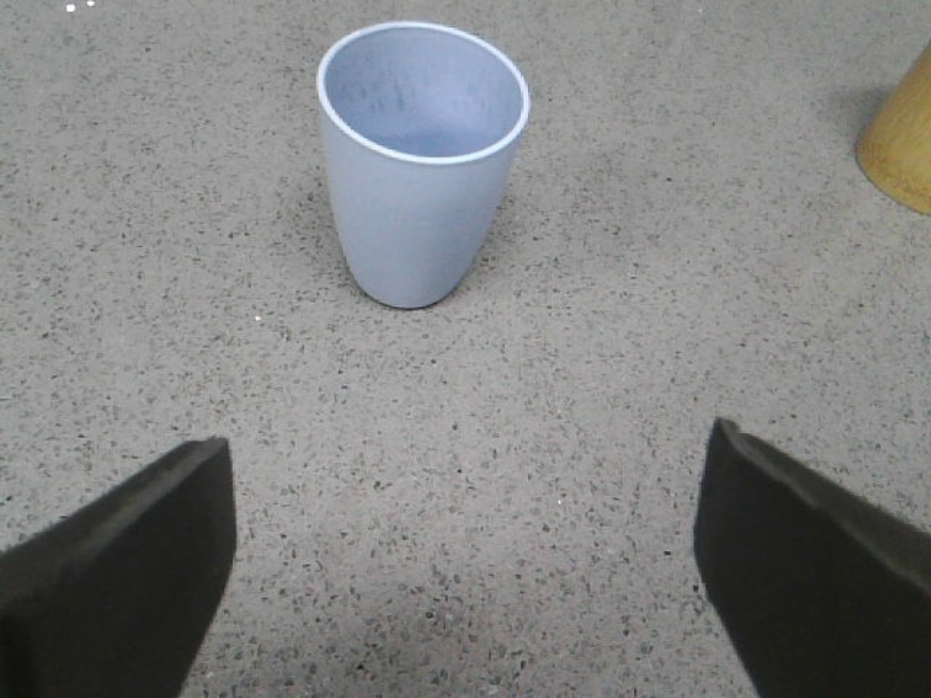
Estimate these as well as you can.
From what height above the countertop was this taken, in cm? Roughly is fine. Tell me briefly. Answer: The camera is at 27 cm.
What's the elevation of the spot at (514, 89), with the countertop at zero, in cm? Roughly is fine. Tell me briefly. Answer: It's 10 cm up.
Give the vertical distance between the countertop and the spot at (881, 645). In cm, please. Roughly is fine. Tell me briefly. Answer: Its height is 20 cm.
